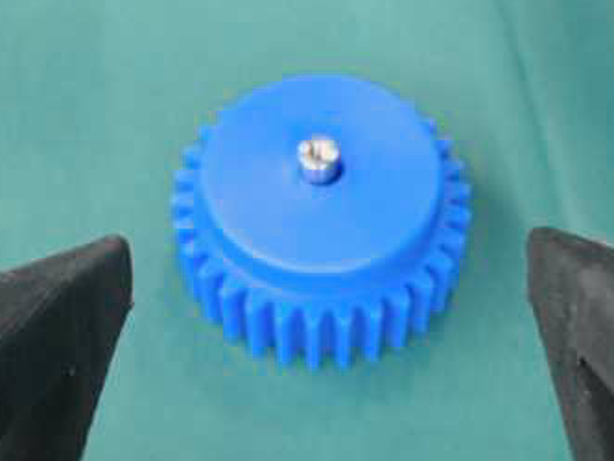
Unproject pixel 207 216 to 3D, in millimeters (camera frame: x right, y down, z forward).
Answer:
(-29, -4, 352)

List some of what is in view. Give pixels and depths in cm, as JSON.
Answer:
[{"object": "shaft", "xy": [318, 155], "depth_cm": 34.9}]

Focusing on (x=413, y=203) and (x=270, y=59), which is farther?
(x=270, y=59)

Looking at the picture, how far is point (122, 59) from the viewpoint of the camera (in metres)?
0.429

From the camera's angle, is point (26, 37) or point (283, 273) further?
point (26, 37)

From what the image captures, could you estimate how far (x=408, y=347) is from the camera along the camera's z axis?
366mm

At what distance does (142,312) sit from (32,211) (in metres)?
0.055

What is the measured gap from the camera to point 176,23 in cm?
43.7

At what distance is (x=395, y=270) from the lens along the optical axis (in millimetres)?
346

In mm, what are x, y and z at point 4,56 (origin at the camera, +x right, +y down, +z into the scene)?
(-108, -62, 431)

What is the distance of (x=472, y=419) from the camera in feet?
1.158

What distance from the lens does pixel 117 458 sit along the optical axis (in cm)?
34.9

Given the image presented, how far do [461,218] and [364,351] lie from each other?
5.0 cm

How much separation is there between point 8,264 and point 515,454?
0.555ft

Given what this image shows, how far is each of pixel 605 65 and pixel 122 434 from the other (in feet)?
0.689

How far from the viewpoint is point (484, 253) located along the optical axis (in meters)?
0.382

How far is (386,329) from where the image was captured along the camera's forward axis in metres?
0.359
